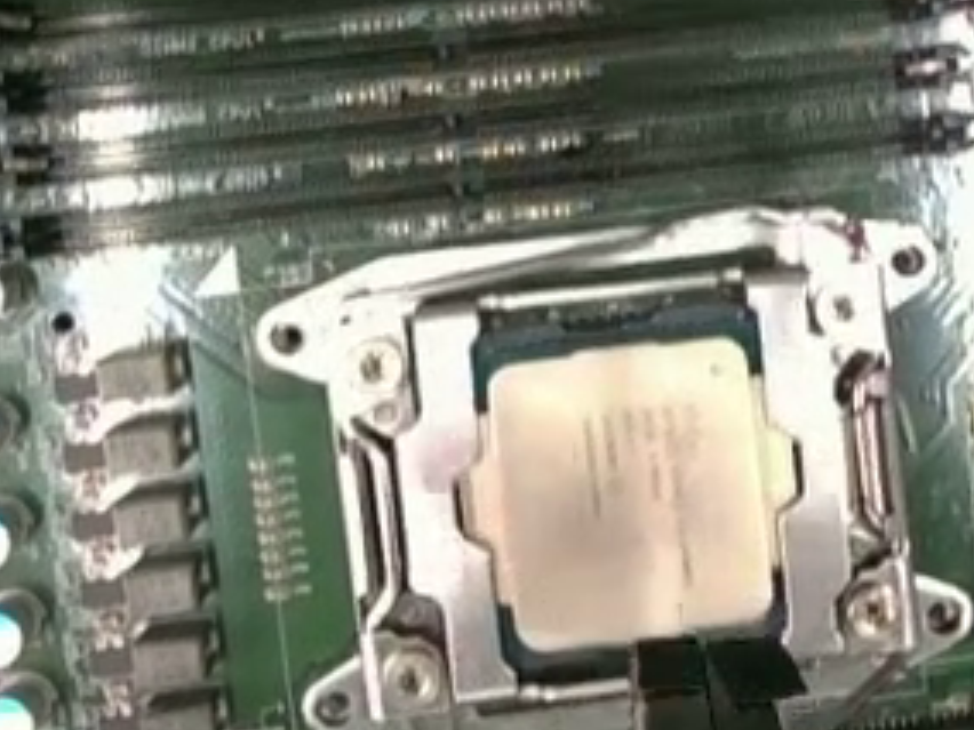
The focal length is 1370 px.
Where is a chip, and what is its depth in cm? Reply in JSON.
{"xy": [632, 481], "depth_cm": 19.9}
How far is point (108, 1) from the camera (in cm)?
19.6
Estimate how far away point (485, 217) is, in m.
0.203
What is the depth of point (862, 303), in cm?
20.5
